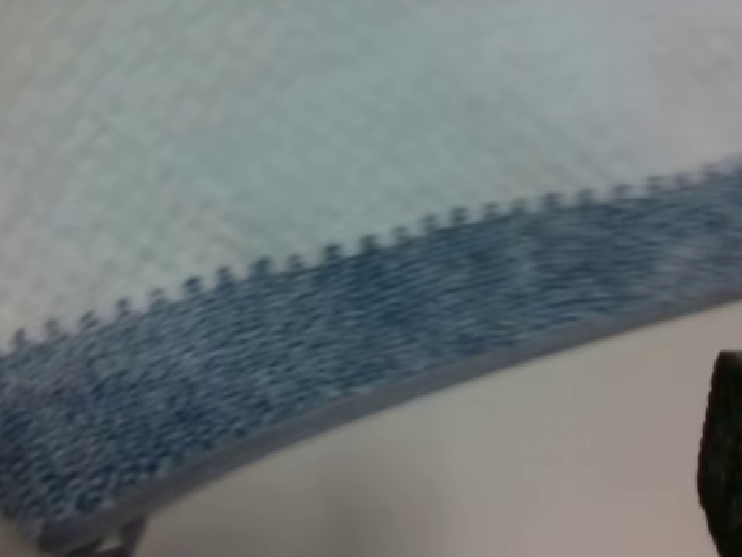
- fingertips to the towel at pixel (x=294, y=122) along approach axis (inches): 4
